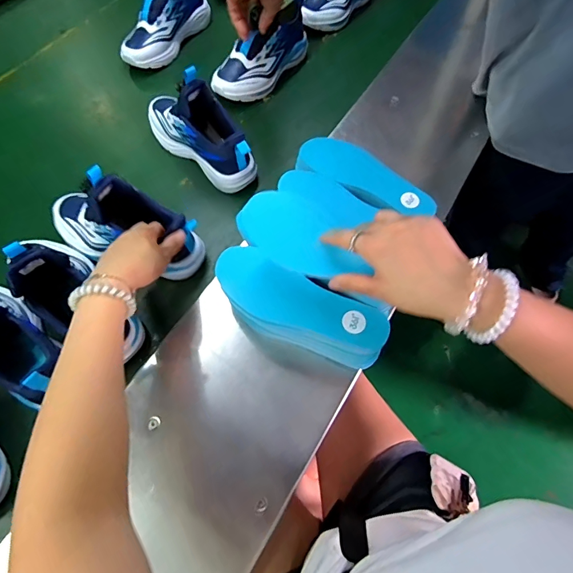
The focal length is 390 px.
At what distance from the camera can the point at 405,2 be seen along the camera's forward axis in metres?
0.895

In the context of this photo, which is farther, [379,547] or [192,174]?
[192,174]

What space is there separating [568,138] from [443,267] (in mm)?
427

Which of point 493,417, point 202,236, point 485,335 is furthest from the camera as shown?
point 493,417

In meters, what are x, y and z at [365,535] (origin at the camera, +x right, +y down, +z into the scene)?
(0.090, 0.282, 0.448)

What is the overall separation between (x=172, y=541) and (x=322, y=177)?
495mm

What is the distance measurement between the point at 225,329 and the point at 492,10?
566mm

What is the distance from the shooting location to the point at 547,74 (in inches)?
20.36

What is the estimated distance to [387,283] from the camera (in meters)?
0.340

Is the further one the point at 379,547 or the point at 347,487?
the point at 347,487

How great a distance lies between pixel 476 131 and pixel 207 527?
72.0cm

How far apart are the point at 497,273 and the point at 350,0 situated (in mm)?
750

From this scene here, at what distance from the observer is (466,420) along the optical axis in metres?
1.153

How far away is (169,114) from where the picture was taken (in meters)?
0.624

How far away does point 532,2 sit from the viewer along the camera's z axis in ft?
1.519

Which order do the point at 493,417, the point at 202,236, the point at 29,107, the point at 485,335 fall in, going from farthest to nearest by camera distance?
the point at 493,417 > the point at 29,107 > the point at 202,236 > the point at 485,335

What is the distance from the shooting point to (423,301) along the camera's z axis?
0.327 metres

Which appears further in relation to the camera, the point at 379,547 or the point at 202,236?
the point at 202,236

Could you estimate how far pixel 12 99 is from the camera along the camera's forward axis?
744 millimetres

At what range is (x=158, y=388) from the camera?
49.1 cm

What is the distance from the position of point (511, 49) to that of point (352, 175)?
0.874 ft

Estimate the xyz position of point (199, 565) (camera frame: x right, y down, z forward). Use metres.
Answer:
(-0.093, 0.298, 0.423)

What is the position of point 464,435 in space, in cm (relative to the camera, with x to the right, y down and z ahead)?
(51.1, 42.8, 112.3)
